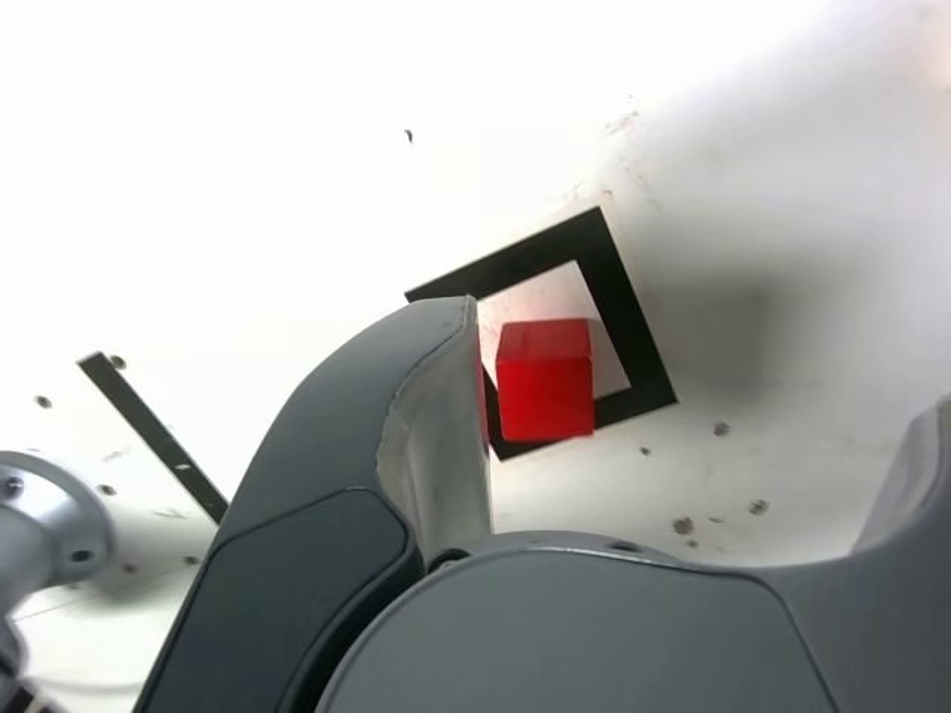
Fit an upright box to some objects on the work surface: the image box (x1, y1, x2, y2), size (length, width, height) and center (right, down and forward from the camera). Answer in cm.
- red cube: [496, 319, 594, 441]; [4.4, 4.0, 3.7]; [3.2, 0.9, 26.5] cm

